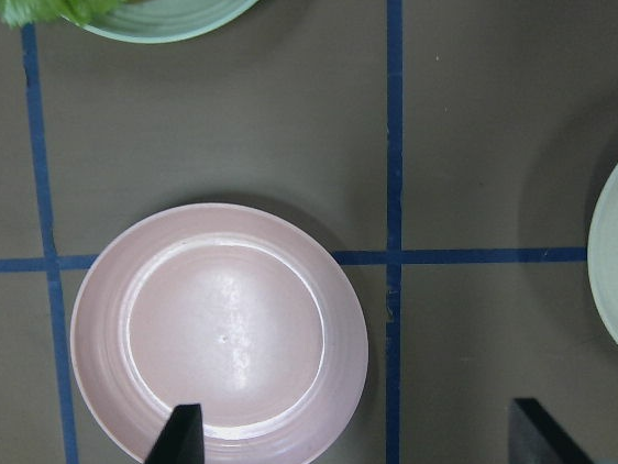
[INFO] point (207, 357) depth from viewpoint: 36.5 cm
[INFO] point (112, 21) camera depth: 31.9 cm
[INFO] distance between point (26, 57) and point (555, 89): 34.9 cm
